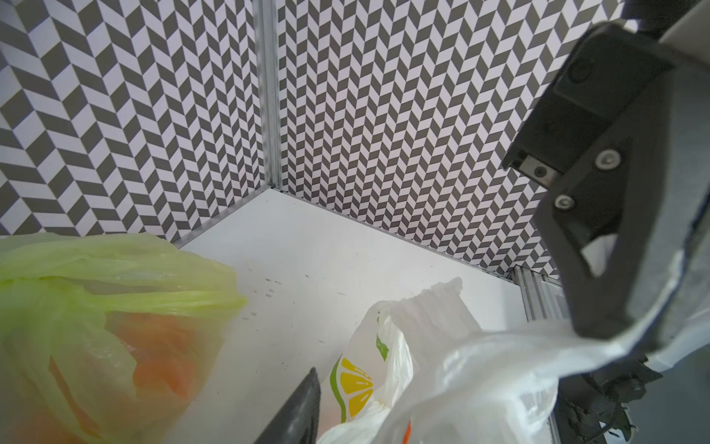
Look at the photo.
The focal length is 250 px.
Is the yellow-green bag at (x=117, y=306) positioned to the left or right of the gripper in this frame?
left
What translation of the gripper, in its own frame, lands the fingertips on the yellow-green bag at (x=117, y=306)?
left by 22.8cm, then down by 6.2cm, then forward by 10.8cm
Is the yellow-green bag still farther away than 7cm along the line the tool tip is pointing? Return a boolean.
true
